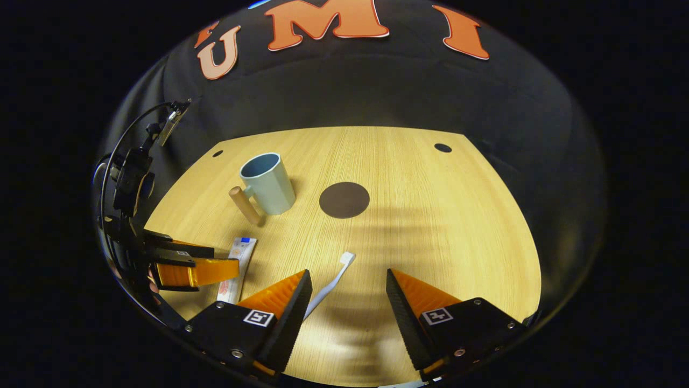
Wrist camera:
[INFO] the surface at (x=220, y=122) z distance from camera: 566 mm
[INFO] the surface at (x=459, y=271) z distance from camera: 179 mm
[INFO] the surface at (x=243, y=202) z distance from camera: 201 mm
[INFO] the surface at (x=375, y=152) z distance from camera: 415 mm
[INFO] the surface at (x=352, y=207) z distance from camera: 282 mm
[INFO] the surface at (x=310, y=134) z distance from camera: 533 mm
